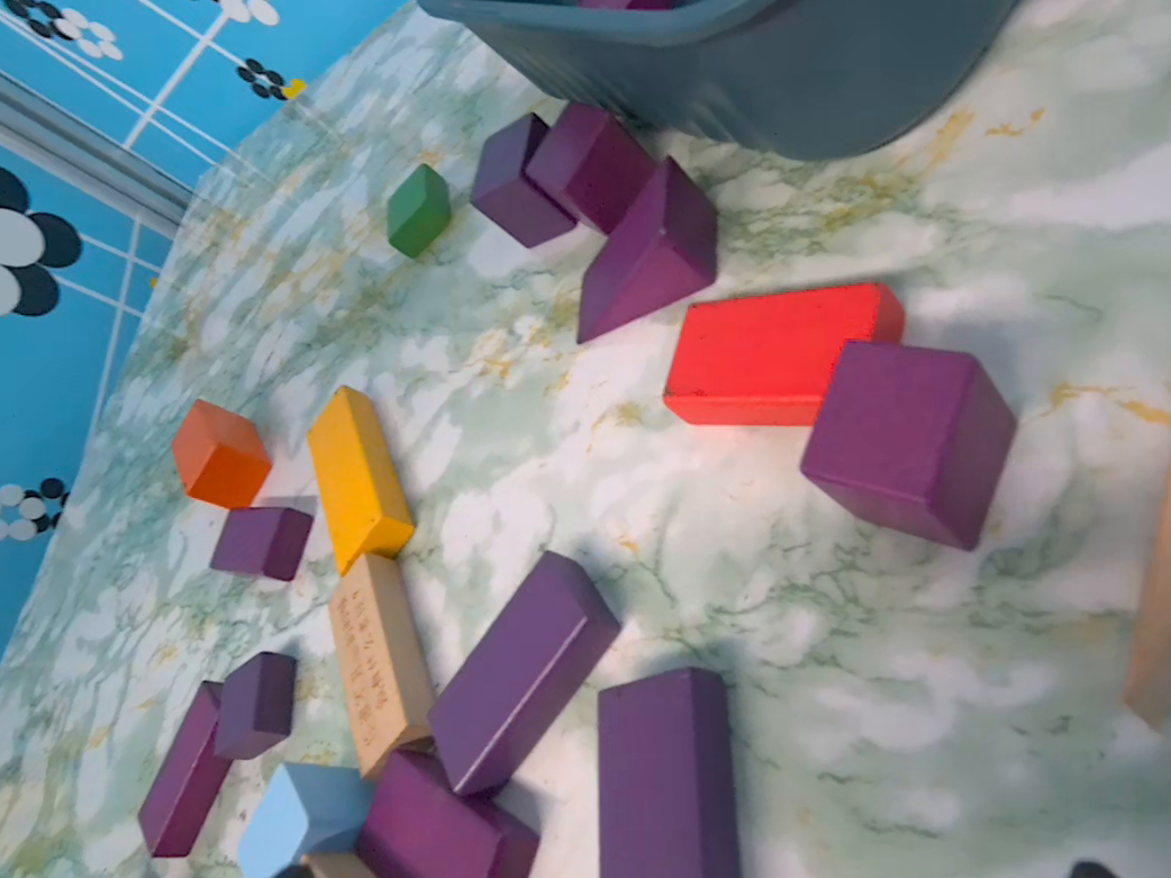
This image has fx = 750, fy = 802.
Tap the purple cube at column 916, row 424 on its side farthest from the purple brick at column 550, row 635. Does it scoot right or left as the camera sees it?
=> Left.
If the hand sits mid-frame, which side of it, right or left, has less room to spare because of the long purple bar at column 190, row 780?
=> Left.
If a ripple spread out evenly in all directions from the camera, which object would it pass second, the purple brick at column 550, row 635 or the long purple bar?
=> The long purple bar.
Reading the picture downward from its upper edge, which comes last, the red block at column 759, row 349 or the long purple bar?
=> The long purple bar.
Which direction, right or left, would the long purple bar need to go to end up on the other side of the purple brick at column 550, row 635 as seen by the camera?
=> Right.
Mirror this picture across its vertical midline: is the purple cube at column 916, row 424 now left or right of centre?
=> Left.
